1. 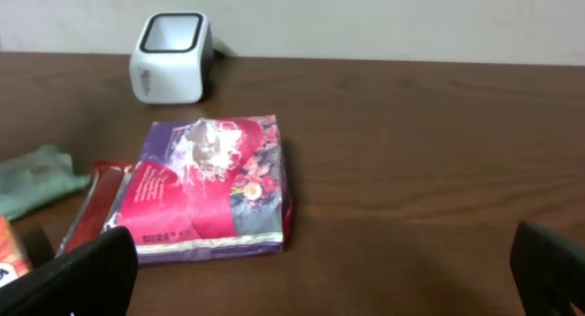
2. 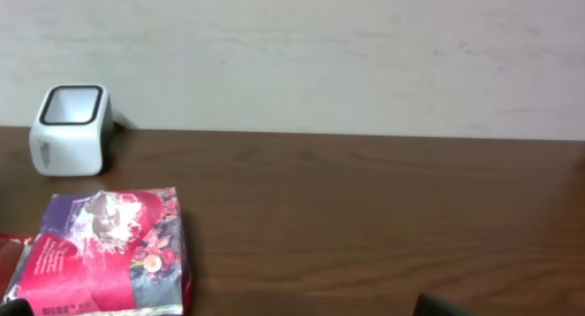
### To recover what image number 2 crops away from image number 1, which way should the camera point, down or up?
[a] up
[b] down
[b]

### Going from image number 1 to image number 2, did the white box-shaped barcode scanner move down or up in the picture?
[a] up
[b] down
[b]

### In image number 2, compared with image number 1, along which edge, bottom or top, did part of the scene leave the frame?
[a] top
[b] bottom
[b]

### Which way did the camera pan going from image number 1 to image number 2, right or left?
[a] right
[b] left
[a]

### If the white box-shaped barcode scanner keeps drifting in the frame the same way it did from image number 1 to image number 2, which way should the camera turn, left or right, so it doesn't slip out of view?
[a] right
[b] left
[b]

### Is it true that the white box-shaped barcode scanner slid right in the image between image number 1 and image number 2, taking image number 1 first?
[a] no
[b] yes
[a]

